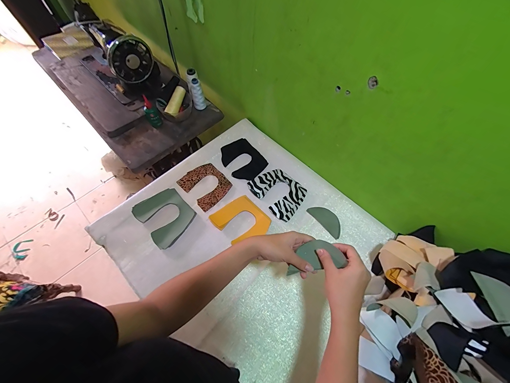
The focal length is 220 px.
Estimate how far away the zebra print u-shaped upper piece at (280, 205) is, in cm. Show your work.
Opposite edges: (250, 180), (293, 215)
Real span ~ 17.2 cm
Span in pixels = sqrt((293 - 250)**2 + (215 - 180)**2) = 55 px
Depth = focal length * real span / span in pixels = 220 * 17.2 / 55 = 68.8 cm
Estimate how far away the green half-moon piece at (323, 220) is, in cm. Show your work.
Opposite edges: (307, 208), (338, 238)
Real span ~ 12.5 cm
Span in pixels = sqrt((338 - 307)**2 + (238 - 208)**2) = 43 px
Depth = focal length * real span / span in pixels = 220 * 12.5 / 43 = 64.0 cm
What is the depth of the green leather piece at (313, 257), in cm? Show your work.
Opposite edges: (287, 270), (347, 262)
Real span ~ 11.3 cm
Span in pixels = sqrt((347 - 287)**2 + (270 - 262)**2) = 61 px
Depth = focal length * real span / span in pixels = 220 * 11.3 / 61 = 40.8 cm
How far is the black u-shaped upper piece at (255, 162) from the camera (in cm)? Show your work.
Opposite edges: (224, 145), (254, 178)
Real span ~ 14.7 cm
Span in pixels = sqrt((254 - 224)**2 + (178 - 145)**2) = 45 px
Depth = focal length * real span / span in pixels = 220 * 14.7 / 45 = 71.9 cm
